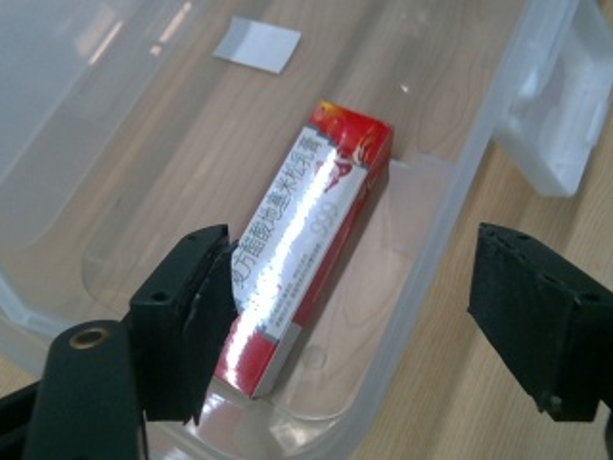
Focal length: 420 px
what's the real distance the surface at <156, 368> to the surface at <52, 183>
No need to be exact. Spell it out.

Twenty-four centimetres

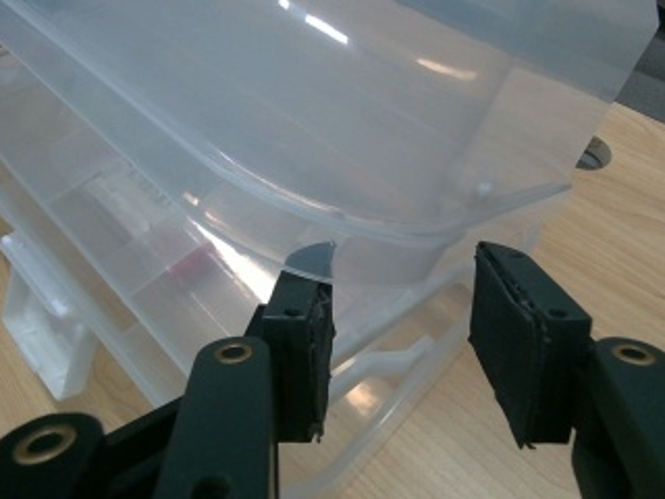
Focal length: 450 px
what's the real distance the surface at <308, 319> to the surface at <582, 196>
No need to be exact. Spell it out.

Thirty-four centimetres

